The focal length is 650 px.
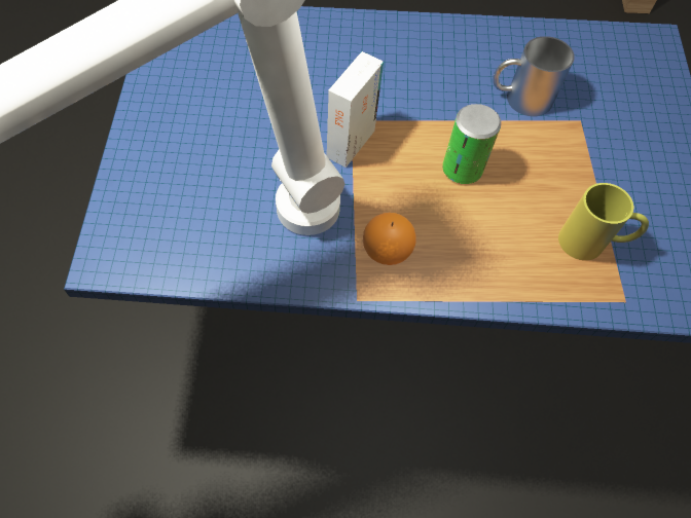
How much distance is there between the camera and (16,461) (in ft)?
4.929

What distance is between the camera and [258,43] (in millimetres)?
665

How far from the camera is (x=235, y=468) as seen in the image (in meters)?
1.525

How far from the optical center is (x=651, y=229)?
3.411 ft

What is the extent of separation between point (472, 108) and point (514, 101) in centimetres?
18.6

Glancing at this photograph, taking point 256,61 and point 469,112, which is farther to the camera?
point 469,112

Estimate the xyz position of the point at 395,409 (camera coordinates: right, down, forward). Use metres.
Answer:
(0.121, 0.369, 1.613)

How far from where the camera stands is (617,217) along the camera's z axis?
97.2 cm

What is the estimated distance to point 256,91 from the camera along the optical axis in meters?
1.143

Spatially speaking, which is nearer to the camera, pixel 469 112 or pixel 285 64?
pixel 285 64

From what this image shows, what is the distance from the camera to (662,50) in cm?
122.7

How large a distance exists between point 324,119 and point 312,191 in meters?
0.254

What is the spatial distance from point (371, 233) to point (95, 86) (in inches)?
18.14

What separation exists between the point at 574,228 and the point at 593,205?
2.19 inches

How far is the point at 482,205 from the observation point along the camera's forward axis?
3.437 ft

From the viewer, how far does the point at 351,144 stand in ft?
3.390

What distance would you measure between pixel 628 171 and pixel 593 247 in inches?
7.89

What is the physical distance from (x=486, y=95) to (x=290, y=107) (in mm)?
518

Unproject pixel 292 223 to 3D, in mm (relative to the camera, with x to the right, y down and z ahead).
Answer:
(-80, -54, 982)

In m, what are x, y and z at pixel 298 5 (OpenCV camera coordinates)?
(-0.045, -0.242, 0.622)
